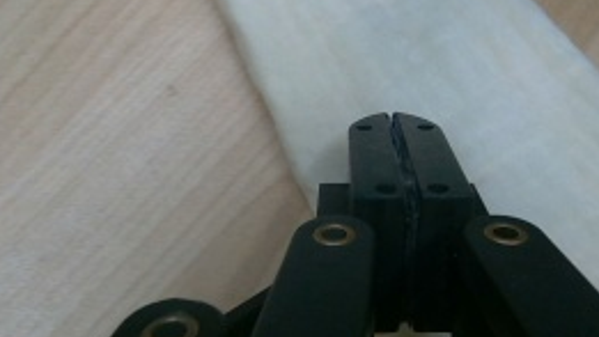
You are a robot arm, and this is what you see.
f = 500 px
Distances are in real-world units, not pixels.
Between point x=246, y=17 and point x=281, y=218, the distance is 53 mm.
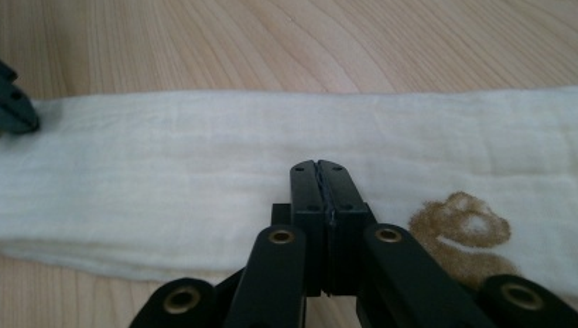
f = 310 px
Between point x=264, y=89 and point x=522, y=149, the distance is 108 mm.
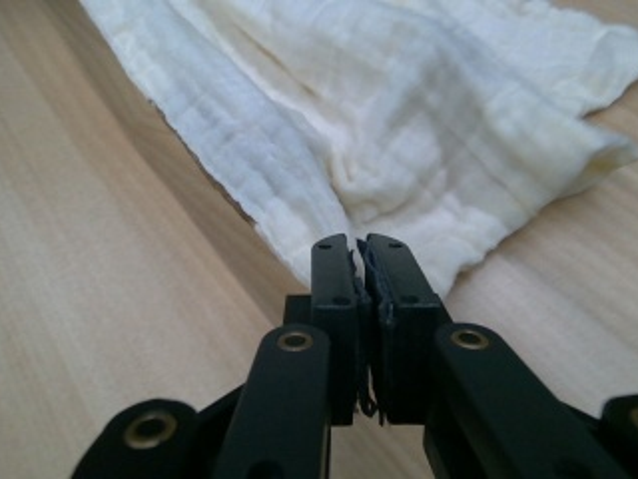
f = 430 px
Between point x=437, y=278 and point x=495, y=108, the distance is 62 mm.
